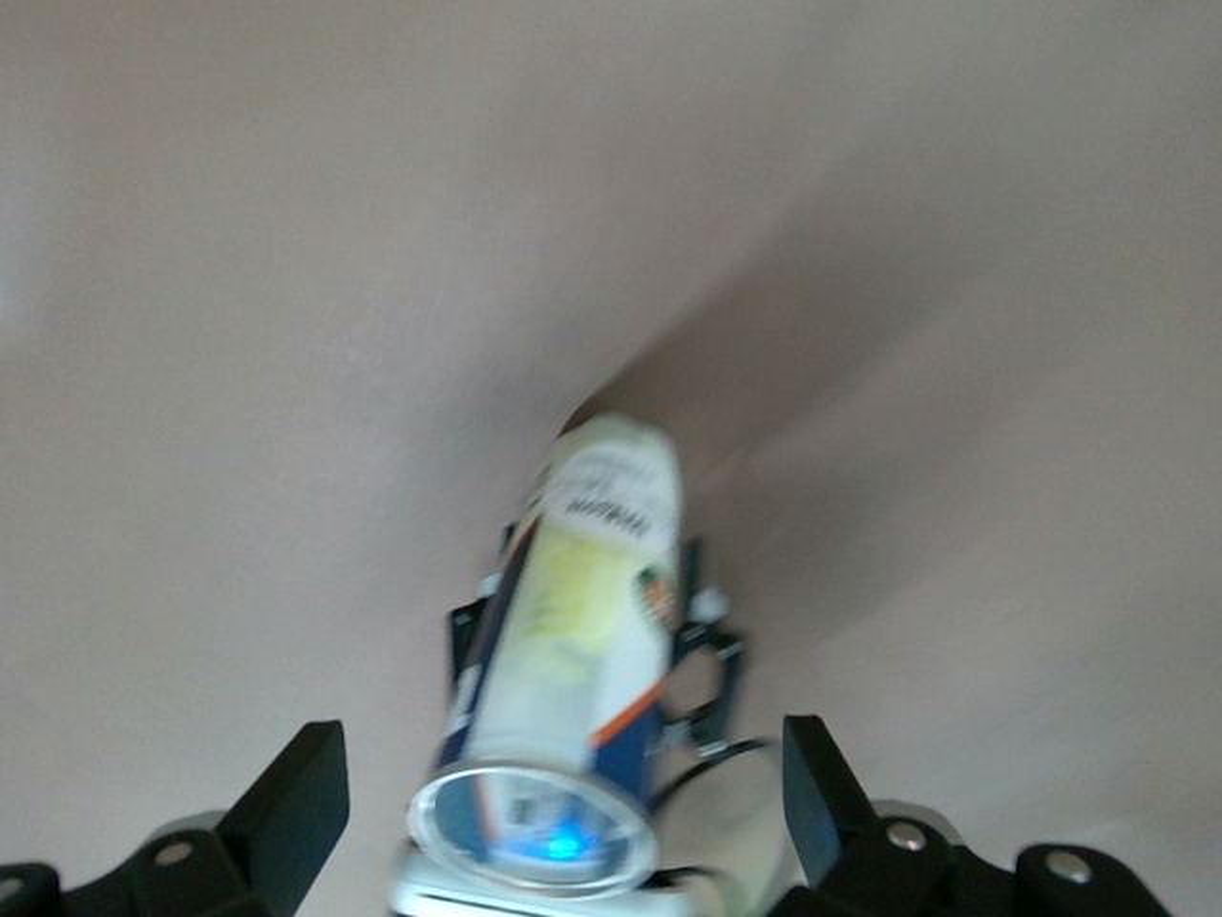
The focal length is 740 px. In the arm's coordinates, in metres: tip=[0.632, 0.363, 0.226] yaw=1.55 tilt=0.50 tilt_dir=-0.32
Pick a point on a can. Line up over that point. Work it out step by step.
Can: pixel (573, 631)
Going straight down, the gripper lands at: (663, 322)
Error right in the image ≈ -0.015 m
Error up in the image ≈ -0.050 m
Image right, in the arm's axes = (cos(yaw), sin(yaw)) = (cos(1.55), sin(1.55)) = (0.021, 1.000)
Image up, in the arm's axes = (-sin(yaw), cos(yaw)) = (-1.000, 0.021)
Move = error right · image right + error up · image up = -0.015 · (0.021, 1.000) + (-0.050) · (-1.000, 0.021) = (0.050, -0.016) m
Goal = tip + move = (0.632, 0.363) + (0.050, -0.016) = (0.682, 0.347) m
Length of the move = √(0.050² + (-0.016)²) = 0.052 m
Already lined up (within 0.02 m)? 0.052 ≥ 0.02, so no
